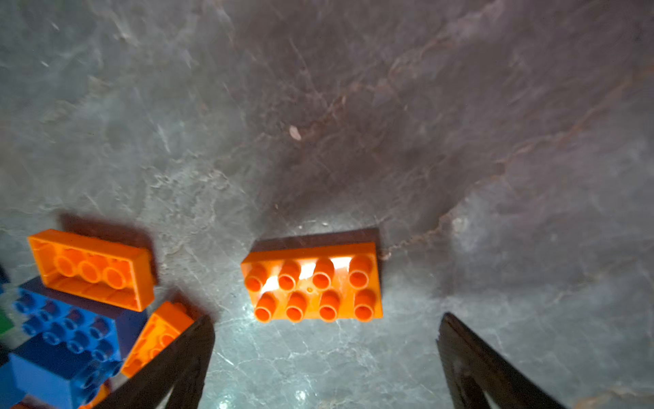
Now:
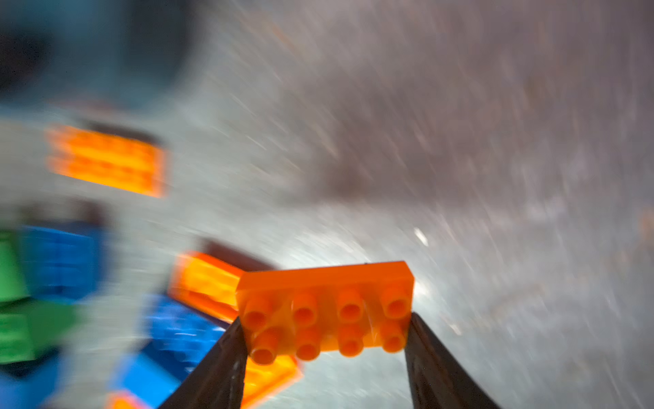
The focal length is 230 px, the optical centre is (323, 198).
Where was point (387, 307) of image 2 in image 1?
moved
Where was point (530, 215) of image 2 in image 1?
[458, 38]
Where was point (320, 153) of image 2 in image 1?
[120, 50]
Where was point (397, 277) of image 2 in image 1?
moved
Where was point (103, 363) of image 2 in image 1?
hidden
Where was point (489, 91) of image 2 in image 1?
out of view
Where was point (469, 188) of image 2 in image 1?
[341, 26]
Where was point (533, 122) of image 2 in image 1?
out of view
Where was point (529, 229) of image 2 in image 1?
[461, 66]
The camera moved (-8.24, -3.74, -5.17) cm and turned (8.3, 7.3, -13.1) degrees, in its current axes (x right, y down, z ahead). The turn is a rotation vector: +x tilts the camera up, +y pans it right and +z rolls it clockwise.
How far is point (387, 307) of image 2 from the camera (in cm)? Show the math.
Match in image 1: it moved, so can't triangulate
Depth by eye ~ 8.0 cm
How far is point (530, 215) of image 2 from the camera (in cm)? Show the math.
Match in image 1: (458, 38)
Lens distortion: small, but non-square pixels can throw off triangulation
Depth by eye ~ 13.9 cm
